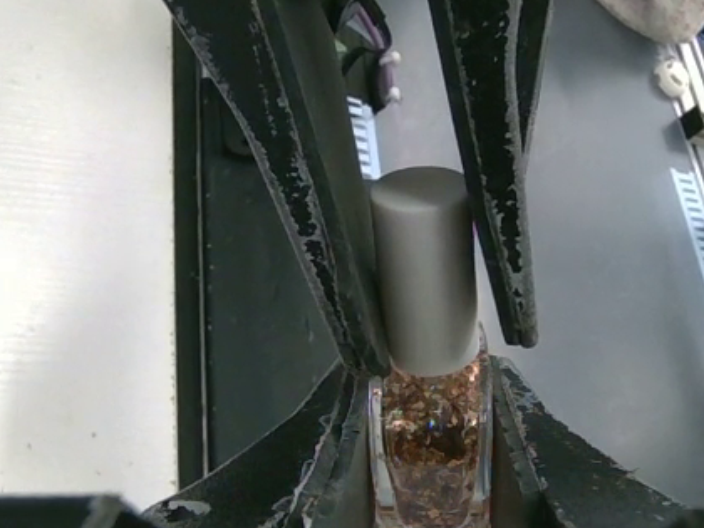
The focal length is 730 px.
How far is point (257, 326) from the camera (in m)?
0.440
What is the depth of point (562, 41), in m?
0.730
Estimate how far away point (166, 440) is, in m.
0.388
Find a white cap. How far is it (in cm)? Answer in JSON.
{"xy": [419, 195], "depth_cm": 11.3}
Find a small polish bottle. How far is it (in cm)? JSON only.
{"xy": [429, 403], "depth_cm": 12.2}
